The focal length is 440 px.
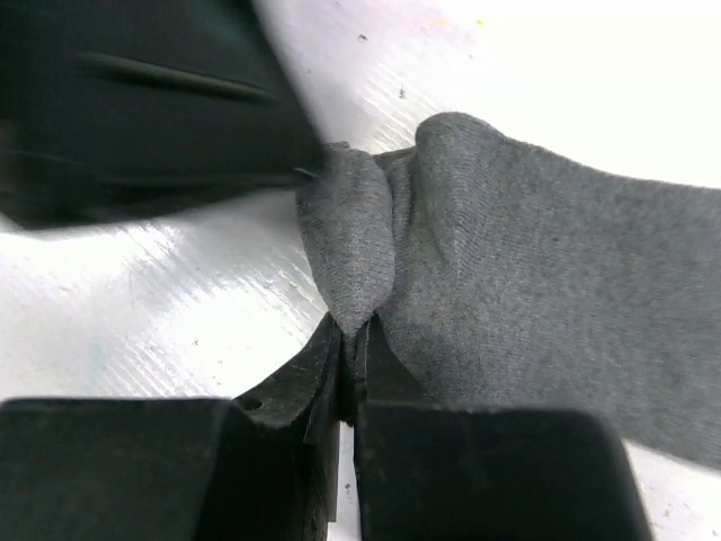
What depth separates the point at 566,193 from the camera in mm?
151

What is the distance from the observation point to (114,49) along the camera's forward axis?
0.073 m

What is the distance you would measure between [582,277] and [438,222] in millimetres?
52

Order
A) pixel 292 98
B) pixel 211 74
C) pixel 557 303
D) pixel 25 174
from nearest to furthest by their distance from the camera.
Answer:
pixel 25 174 → pixel 211 74 → pixel 292 98 → pixel 557 303

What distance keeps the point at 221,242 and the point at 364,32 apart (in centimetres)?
9.4

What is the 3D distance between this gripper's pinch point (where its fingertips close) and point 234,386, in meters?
0.050

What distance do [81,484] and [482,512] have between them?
27 millimetres

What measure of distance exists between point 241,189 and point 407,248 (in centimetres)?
6.6

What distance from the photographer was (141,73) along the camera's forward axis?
78mm

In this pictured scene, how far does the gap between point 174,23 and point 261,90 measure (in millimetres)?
24

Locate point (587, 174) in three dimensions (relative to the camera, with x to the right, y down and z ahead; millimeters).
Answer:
(75, -32, 151)

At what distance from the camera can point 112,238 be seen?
16.5 centimetres

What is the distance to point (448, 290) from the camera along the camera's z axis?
0.149 metres

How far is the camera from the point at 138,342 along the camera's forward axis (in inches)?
6.35

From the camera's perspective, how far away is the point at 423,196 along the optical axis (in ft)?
0.500

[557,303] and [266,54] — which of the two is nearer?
[266,54]

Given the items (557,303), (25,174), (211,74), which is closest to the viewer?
(25,174)

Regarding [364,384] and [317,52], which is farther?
[317,52]

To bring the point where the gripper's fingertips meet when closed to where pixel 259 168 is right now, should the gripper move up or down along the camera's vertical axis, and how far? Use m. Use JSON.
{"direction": "up", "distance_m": 0.042}

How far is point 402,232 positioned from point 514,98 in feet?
0.208

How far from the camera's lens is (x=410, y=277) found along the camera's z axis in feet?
0.495

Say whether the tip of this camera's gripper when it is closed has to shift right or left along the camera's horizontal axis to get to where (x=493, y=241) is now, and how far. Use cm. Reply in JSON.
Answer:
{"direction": "right", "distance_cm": 4.7}

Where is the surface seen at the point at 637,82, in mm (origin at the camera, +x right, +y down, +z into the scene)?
(95, -66, 155)

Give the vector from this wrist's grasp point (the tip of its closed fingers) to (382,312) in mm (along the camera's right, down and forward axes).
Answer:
(10, -3, 2)

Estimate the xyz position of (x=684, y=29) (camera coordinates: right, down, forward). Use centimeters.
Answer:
(11.1, -8.4, 15.5)

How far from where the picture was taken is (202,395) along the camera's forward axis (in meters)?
0.158

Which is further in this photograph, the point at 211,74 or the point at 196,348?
the point at 196,348
